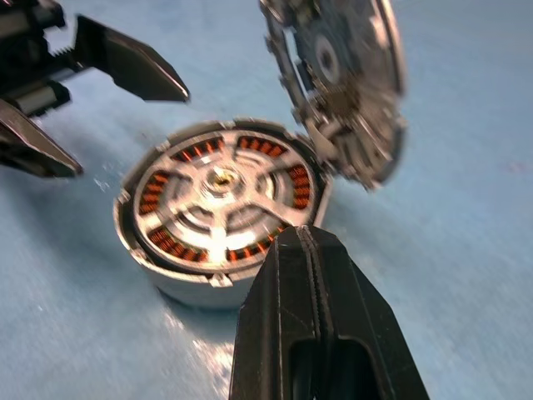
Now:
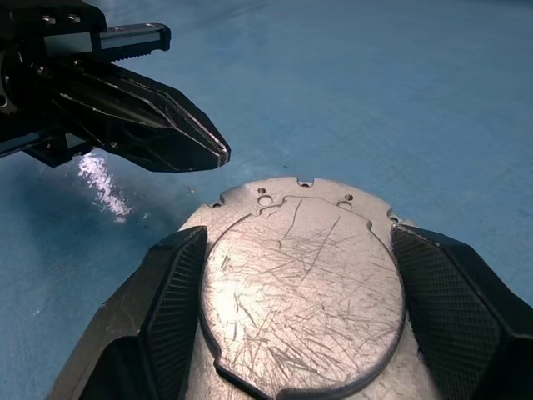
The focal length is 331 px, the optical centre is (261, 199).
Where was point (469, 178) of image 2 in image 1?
hidden
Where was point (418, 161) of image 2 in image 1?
hidden
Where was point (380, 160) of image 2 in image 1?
hidden
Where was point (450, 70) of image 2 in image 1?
hidden
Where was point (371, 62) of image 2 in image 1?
hidden
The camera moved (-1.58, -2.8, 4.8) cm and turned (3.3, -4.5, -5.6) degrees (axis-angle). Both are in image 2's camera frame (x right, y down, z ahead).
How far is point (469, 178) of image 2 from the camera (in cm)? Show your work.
Same point in image 1: hidden, so can't triangulate
Depth ≈ 18.1 cm
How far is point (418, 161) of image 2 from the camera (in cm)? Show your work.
Same point in image 1: hidden, so can't triangulate
Depth ≈ 19.3 cm
